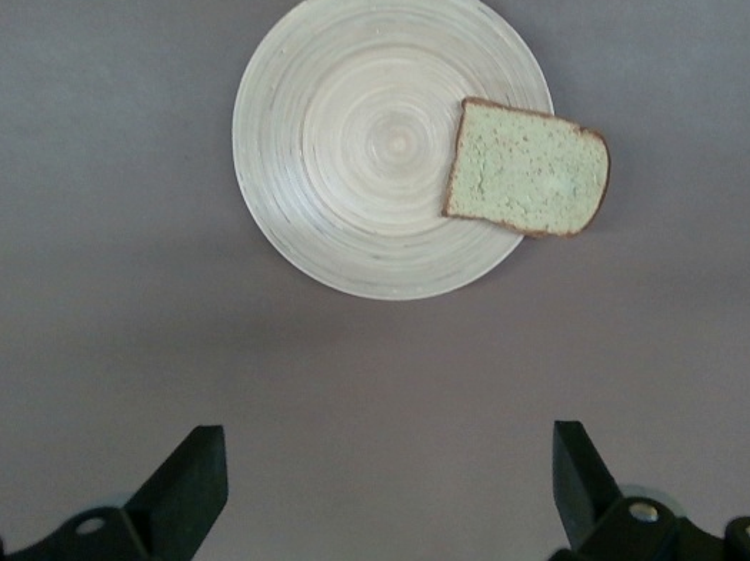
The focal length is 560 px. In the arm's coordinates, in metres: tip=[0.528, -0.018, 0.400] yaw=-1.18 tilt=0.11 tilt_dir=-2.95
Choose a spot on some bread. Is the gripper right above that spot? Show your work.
Bread: at (529, 169)
Going straight down, the gripper lands at: (425, 208)
Offset right in the image ~ 0.096 m
Offset up in the image ~ 0.042 m
Image right, in the arm's axes = (cos(yaw), sin(yaw)) = (cos(-1.18), sin(-1.18)) = (0.381, -0.925)
Image up, in the arm's axes = (-sin(yaw), cos(yaw)) = (0.925, 0.381)
Move = offset right * image right + offset up * image up = 0.096 * (0.381, -0.925) + 0.042 * (0.925, 0.381) = (0.075, -0.073) m
New position = tip + move = (0.528, -0.018) + (0.075, -0.073) = (0.603, -0.091) m
Length of the move = sqrt(0.075**2 + (-0.073)**2) = 0.105 m
Lined up (within 0.02 m)? 0.105 >= 0.02, so no
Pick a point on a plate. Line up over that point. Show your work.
Plate: at (355, 86)
Going straight down, the gripper lands at: (425, 208)
Offset right in the image ~ -0.066 m
Offset up in the image ~ 0.121 m
Image right, in the arm's axes = (cos(yaw), sin(yaw)) = (cos(-1.18), sin(-1.18)) = (0.381, -0.925)
Image up, in the arm's axes = (-sin(yaw), cos(yaw)) = (0.925, 0.381)
Move = offset right * image right + offset up * image up = -0.066 * (0.381, -0.925) + 0.121 * (0.925, 0.381) = (0.087, 0.107) m
New position = tip + move = (0.528, -0.018) + (0.087, 0.107) = (0.615, 0.089) m
Length of the move = sqrt(0.087**2 + 0.107**2) = 0.138 m
Lined up before moving (within 0.02 m)? 0.138 >= 0.02, so no
